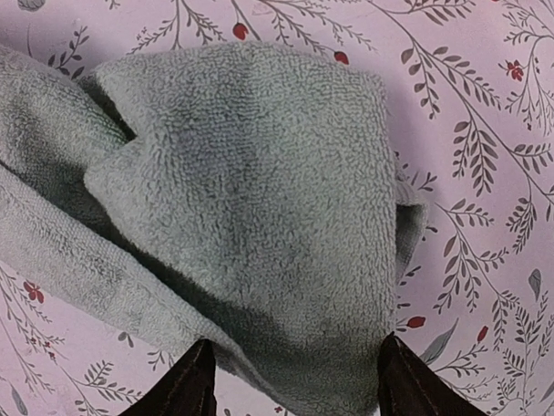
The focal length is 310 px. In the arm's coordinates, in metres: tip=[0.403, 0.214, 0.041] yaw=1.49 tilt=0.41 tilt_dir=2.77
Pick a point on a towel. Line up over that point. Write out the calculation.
Towel: pixel (215, 194)
Where the gripper would land: (297, 354)
Offset right in the picture: about -0.022 m
Offset up in the picture: about 0.053 m
Picture right, in the arm's axes = (cos(yaw), sin(yaw)) = (cos(1.49), sin(1.49)) = (0.081, 0.997)
Picture up, in the arm's axes = (-sin(yaw), cos(yaw)) = (-0.997, 0.081)
Move = offset right * picture right + offset up * picture up = -0.022 * (0.081, 0.997) + 0.053 * (-0.997, 0.081) = (-0.055, -0.018) m
Target = tip + move = (0.403, 0.214) + (-0.055, -0.018) = (0.348, 0.196) m
Length of the move = sqrt((-0.055)^2 + (-0.018)^2) = 0.058 m
Lined up already (within 0.02 m)? 0.058 >= 0.02, so no
